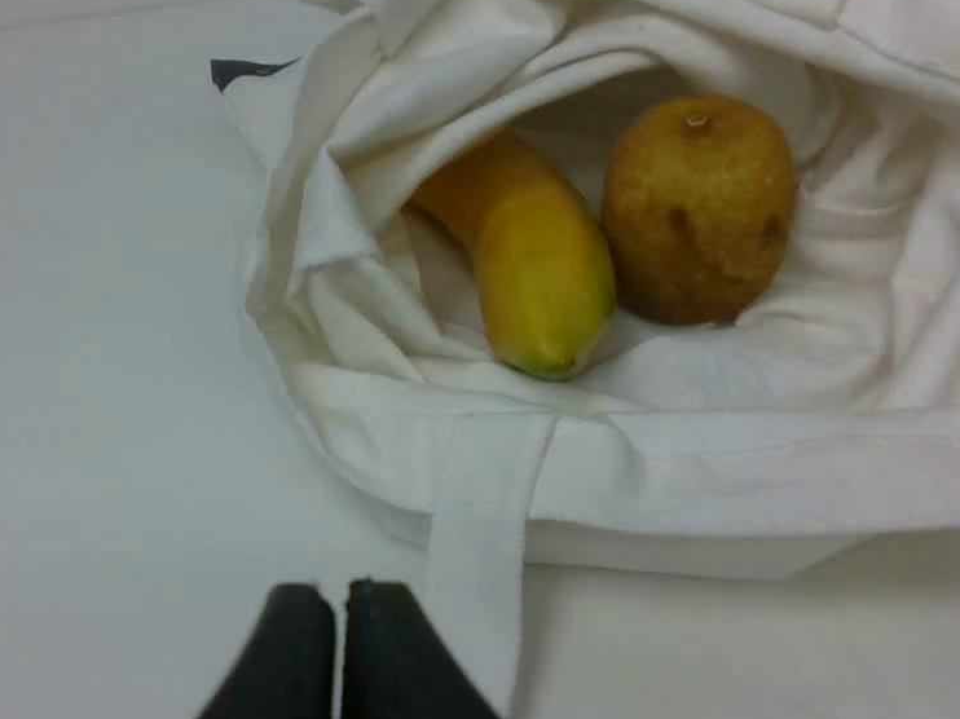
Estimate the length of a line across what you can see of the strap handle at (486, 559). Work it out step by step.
True size ~ 2.3 cm
Edges: (426, 550), (523, 565)
Size in the image = sqrt((523 - 426)**2 + (565 - 550)**2) = 98 px
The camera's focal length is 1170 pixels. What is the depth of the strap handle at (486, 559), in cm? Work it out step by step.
Distance from the camera = focal length * true size / size in the image = 1170 * 2.3 / 98 = 27.5 cm
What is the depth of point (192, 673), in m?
0.304
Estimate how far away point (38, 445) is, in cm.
37.8
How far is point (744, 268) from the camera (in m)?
0.316
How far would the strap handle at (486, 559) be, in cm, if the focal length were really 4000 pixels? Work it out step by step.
Distance from the camera = focal length * true size / size in the image = 4000 * 2.3 / 98 = 93.9 cm
